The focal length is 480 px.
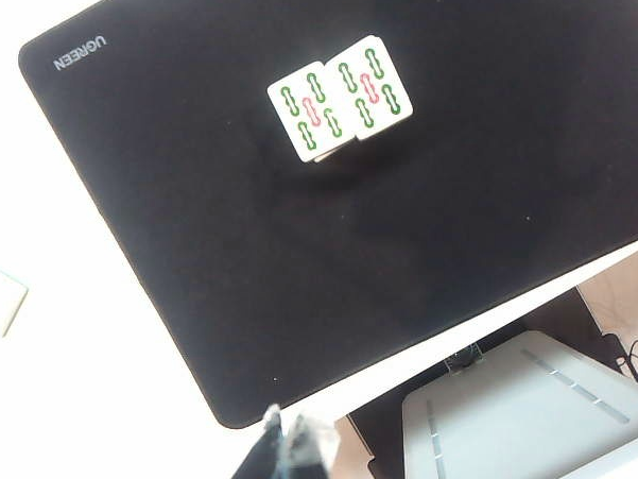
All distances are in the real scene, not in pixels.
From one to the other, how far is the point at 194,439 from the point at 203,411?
0.022m

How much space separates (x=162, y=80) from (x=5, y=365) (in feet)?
0.743

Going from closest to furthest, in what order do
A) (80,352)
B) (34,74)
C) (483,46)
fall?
(483,46), (34,74), (80,352)

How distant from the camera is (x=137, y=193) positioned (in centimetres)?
32.1

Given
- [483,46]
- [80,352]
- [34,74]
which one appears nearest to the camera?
[483,46]

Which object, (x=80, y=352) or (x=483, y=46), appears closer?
(x=483, y=46)

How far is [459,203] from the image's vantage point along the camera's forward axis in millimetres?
305

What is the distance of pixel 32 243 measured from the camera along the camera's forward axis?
333mm

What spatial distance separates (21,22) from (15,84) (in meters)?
0.039

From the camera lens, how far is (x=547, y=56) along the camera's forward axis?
11.45 inches

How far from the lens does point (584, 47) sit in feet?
0.947

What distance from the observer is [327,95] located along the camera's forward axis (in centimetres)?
26.9

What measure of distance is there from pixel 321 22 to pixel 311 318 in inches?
7.38

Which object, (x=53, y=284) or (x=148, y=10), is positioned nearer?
(x=148, y=10)

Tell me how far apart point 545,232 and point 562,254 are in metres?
0.018

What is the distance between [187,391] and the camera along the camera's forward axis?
0.337m

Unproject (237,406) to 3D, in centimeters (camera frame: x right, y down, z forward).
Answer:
(-5.6, 11.5, 33.3)

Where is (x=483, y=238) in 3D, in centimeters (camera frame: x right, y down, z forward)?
(10.6, -0.1, 30.7)

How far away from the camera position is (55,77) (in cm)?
31.6

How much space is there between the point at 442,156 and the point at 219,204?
147 mm

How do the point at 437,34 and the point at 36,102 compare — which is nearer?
the point at 437,34

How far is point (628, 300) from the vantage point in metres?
0.965

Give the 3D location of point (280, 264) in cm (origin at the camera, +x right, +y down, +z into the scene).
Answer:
(-2.5, 1.7, 31.9)
